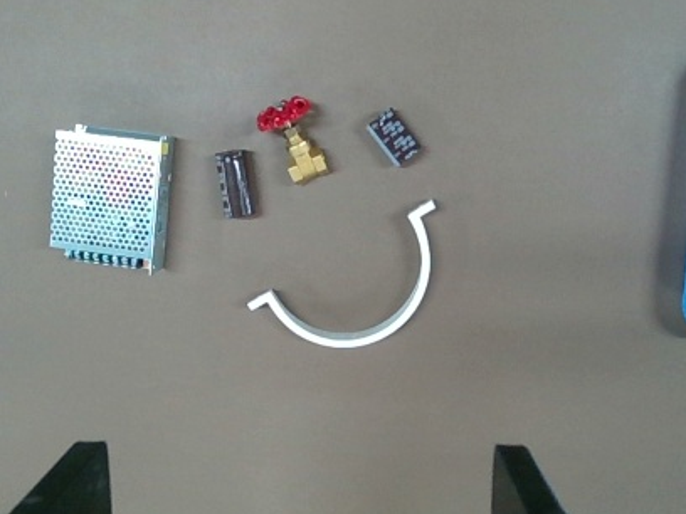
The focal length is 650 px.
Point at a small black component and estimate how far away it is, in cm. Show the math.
Pixel: (232, 163)
Edge pixels: (231, 150), (240, 216)
Size in the image = √((240 - 231)² + (216 - 150)²) = 67 px
True size ≈ 6.2 cm
Depth = focal length × true size / size in the image = 650 × 6.2 / 67 = 60.1 cm
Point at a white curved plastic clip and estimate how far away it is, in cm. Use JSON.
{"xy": [353, 340], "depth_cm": 62.0}
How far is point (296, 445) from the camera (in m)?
0.657
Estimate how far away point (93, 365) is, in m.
0.660
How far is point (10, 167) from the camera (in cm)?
63.8
